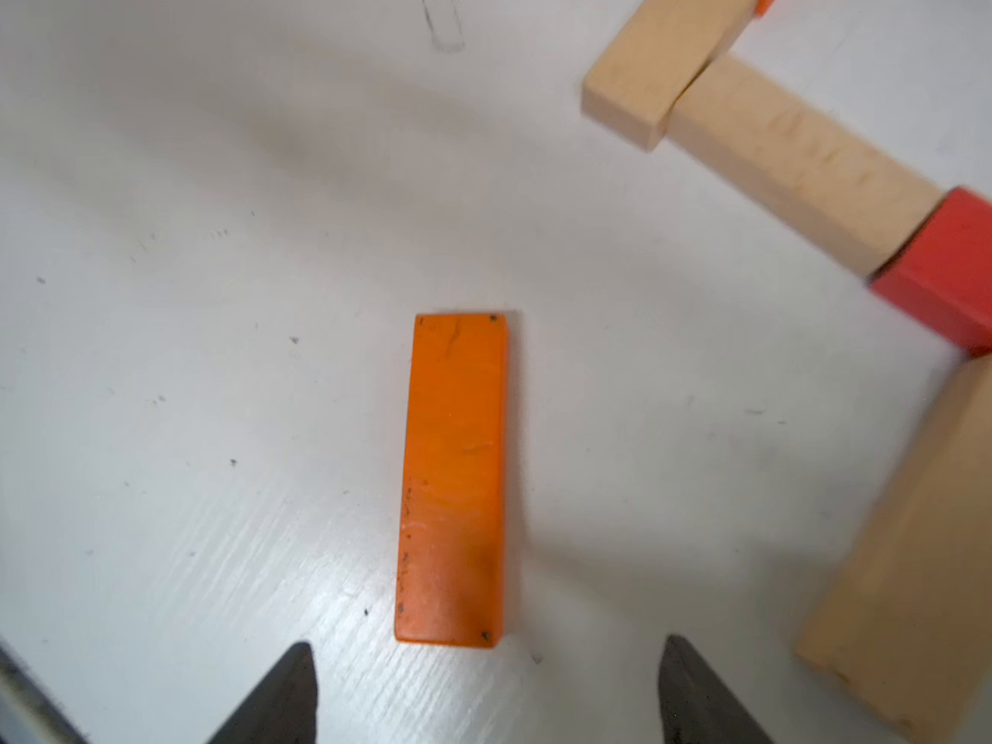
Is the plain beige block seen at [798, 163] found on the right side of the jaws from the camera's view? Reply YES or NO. YES.
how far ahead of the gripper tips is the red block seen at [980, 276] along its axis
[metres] 0.072 metres.
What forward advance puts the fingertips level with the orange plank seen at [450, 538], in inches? 1.8 inches.
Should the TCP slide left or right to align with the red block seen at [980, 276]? Right.
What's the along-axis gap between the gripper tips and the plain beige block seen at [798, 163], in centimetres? 10.0 centimetres.
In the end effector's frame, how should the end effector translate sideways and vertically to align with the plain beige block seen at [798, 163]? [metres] 0.095 metres to the right, 0.075 metres up.
